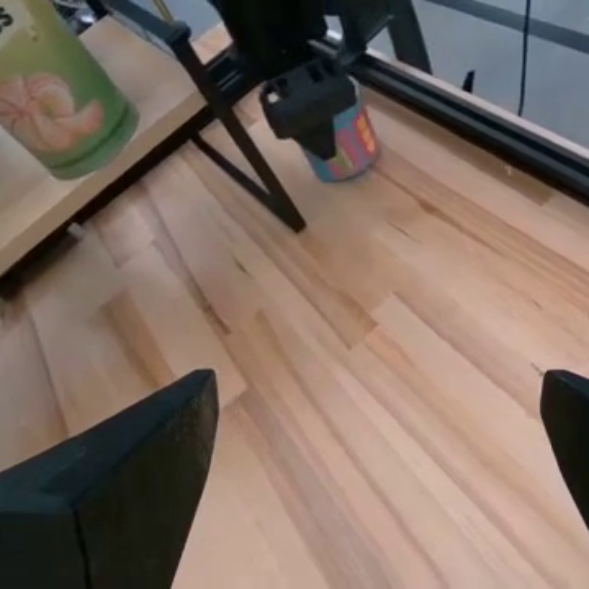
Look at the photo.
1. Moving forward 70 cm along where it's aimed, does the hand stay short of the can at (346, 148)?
no
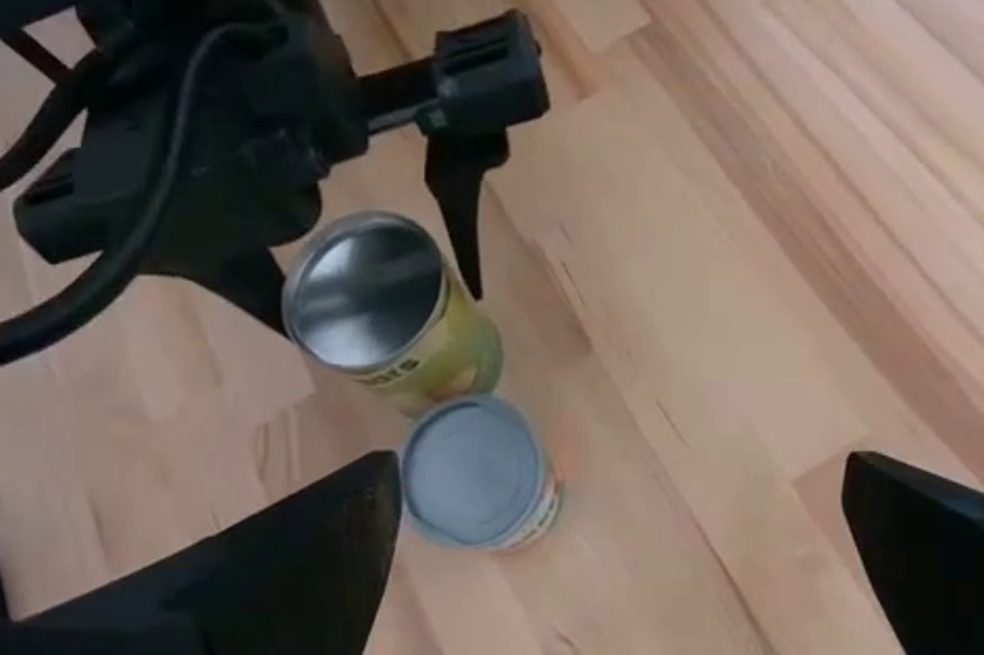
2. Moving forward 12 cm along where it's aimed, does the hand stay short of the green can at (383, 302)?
yes
